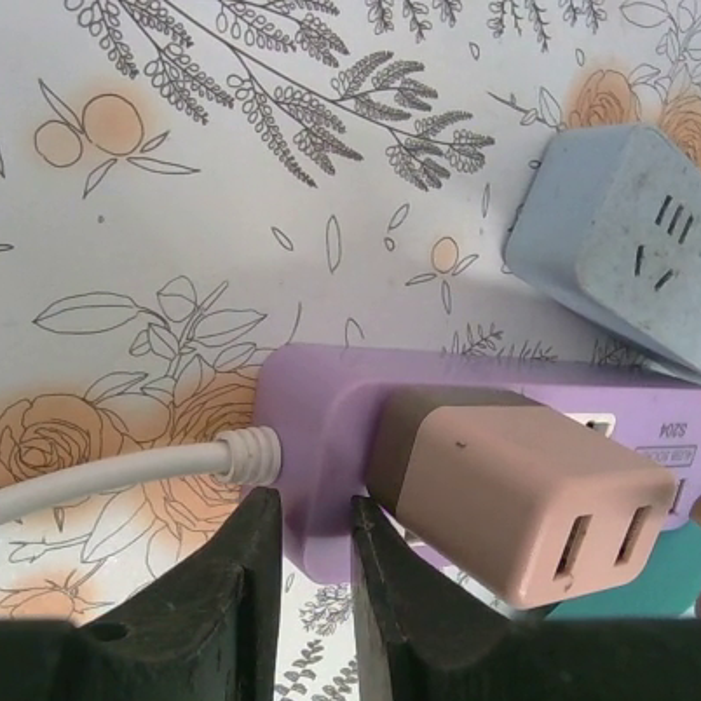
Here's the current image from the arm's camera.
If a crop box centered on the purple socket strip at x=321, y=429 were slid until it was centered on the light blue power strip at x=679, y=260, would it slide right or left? Right.
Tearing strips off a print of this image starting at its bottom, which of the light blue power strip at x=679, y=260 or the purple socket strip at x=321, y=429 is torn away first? The purple socket strip.
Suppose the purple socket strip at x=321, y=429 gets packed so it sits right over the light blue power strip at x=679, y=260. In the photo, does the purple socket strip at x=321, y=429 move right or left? Right.
